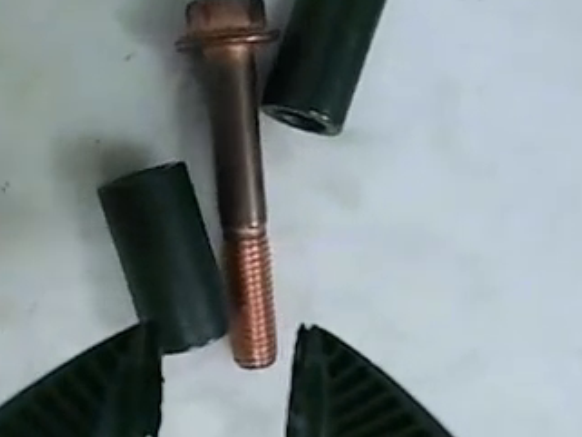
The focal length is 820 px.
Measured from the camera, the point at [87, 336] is 0.160 m away.
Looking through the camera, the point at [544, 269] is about 0.213 m away.
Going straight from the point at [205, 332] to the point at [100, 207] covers 0.032 m.
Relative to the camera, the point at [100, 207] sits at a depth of 0.160 m.
